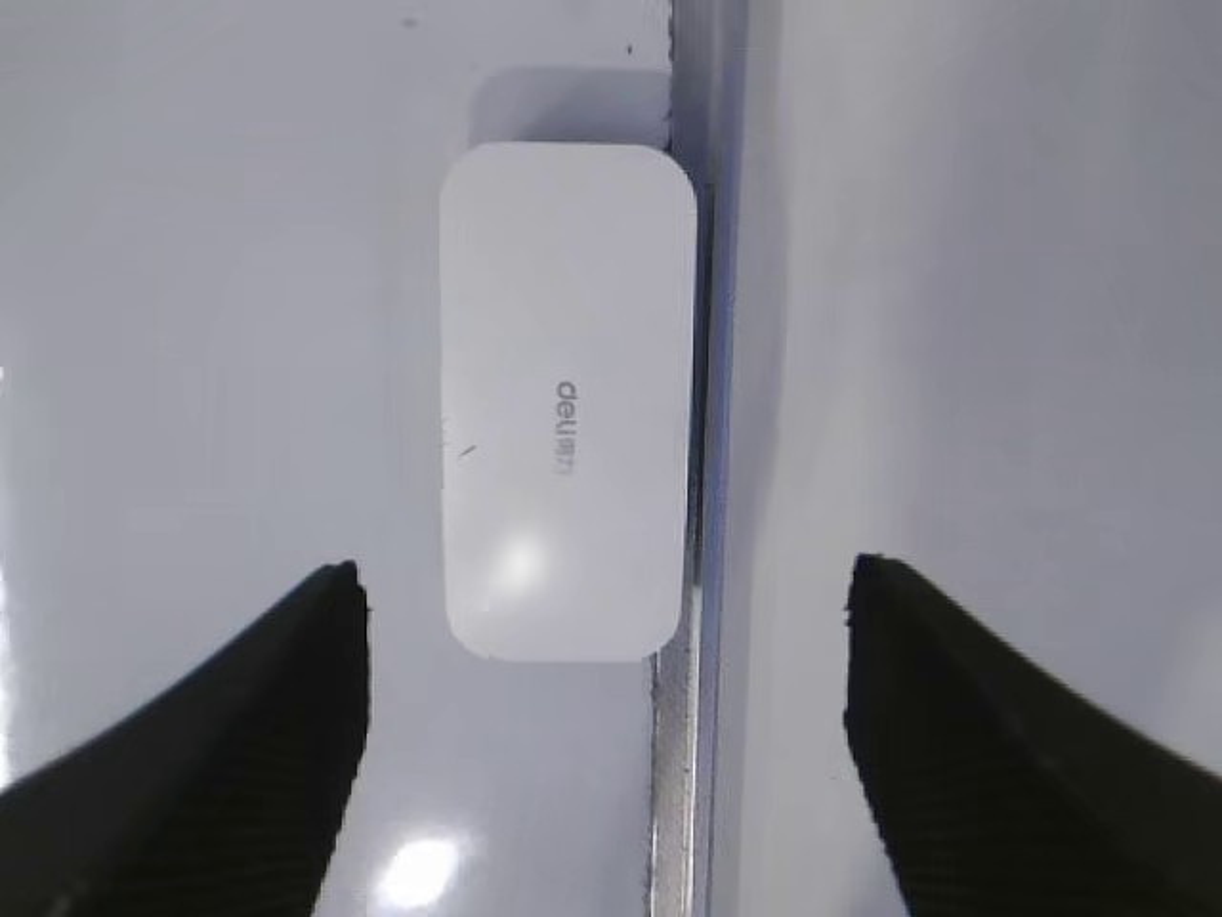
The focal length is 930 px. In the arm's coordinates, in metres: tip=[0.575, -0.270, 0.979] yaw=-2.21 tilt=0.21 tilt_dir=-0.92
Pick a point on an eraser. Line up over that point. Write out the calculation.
Eraser: at (564, 449)
Going straight down, the gripper lands at: (569, 416)
Error right in the image ~ -0.001 m
Error up in the image ~ -0.008 m
Image right, in the arm's axes = (cos(yaw), sin(yaw)) = (cos(-2.21), sin(-2.21)) = (-0.597, -0.803)
Image up, in the arm's axes = (-sin(yaw), cos(yaw)) = (0.803, -0.597)
Move = error right * image right + error up * image up = -0.001 * (-0.597, -0.803) + (-0.008) * (0.803, -0.597) = (-0.006, 0.006) m
New position = tip + move = (0.575, -0.270) + (-0.006, 0.006) = (0.569, -0.264) m
Distance to move = sqrt((-0.006)**2 + 0.006**2) = 0.008 m
Lined up already (within 0.02 m)? 0.008 < 0.02, so yes
